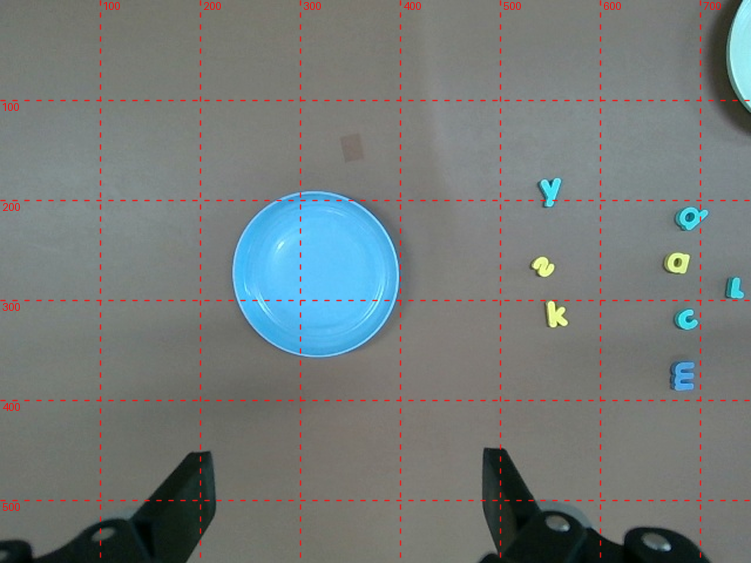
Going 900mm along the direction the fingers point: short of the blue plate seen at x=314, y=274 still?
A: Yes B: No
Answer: B
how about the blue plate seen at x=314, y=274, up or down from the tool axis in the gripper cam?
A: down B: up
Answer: B
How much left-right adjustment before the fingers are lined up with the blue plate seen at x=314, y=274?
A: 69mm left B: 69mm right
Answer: A
